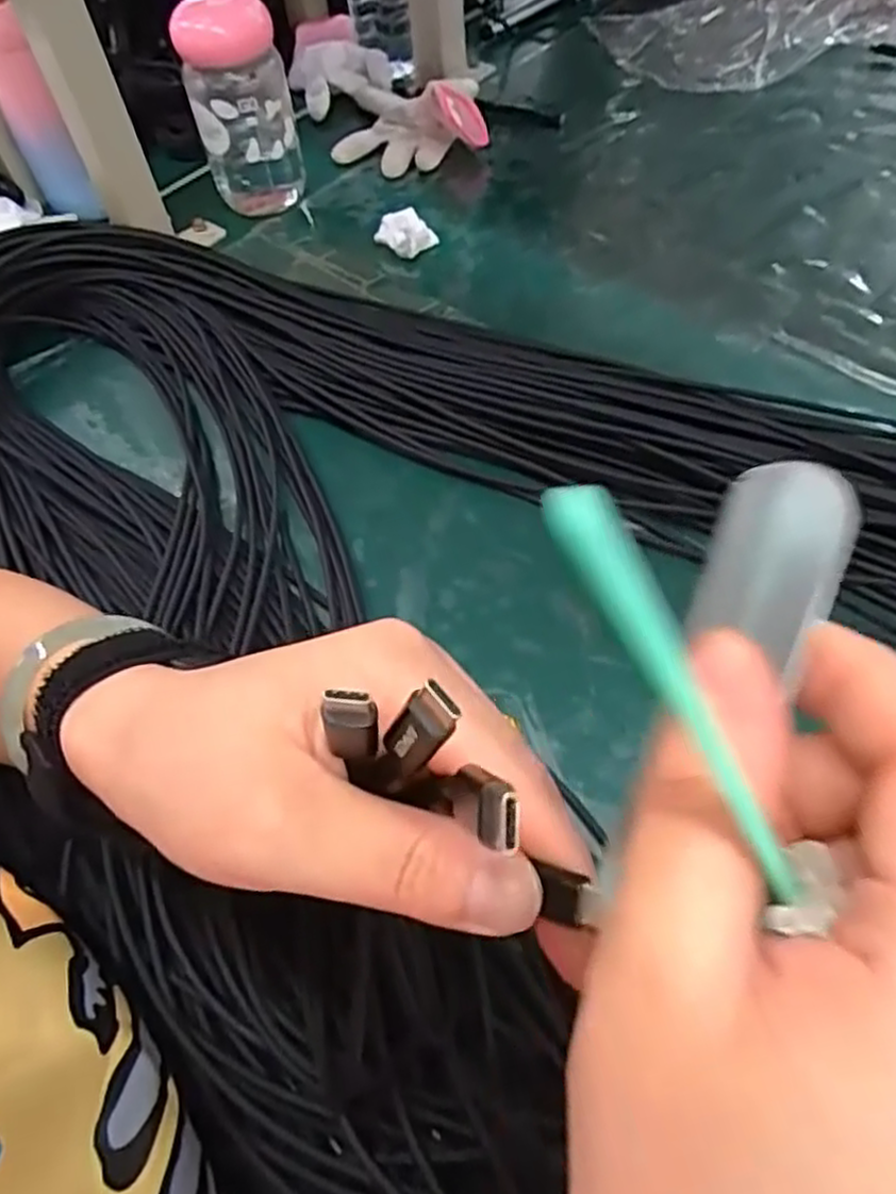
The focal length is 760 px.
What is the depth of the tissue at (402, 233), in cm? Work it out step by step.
Opposite edges: (385, 214), (420, 254)
Actual span ≈ 3.9 cm
Span in pixels = sqrt((420 - 385)^2 + (254 - 214)^2) = 53 px
Distance = focal length * actual span / span in pixels = 760 * 3.9 / 53 = 55.9 cm
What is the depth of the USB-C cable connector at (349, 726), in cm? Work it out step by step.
Opposite edges: (351, 691), (351, 763)
Actual span ≈ 1.3 cm
Span in pixels = 763 - 691 = 72 px
Distance = focal length * actual span / span in pixels = 760 * 1.3 / 72 = 13.7 cm
